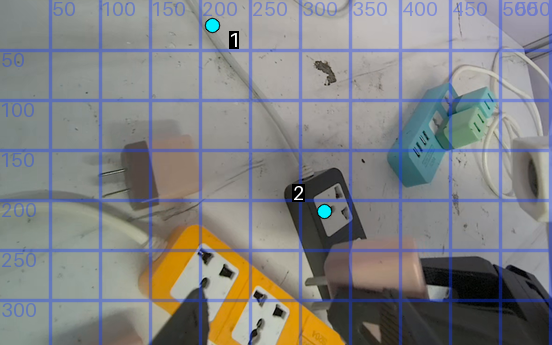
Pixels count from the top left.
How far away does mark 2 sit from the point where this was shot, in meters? 0.283
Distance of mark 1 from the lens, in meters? 0.283
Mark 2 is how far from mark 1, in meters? 0.188
